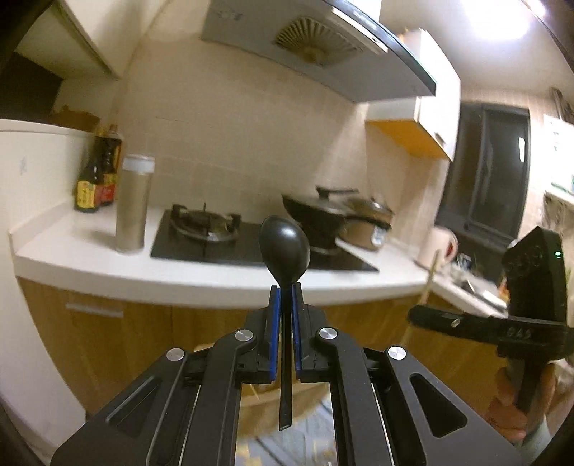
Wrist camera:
Operator: Does the black gas stove seen at x=201, y=244 appear closer to the camera than the steel canister seen at x=133, y=204 in this picture? (Y/N)
Robot: N
Operator: Does the lidded wok seen at x=316, y=215 appear closer to the camera than the black plastic spoon seen at x=284, y=247 in this picture? (Y/N)
Robot: N
Operator: Does the spot at x=425, y=265 appear closer to the camera than the spot at x=186, y=72 in this picture? (Y/N)
Robot: N
Operator: Does the spot at x=402, y=212 appear closer to the camera than the spot at x=256, y=126 in this picture? (Y/N)
Robot: N
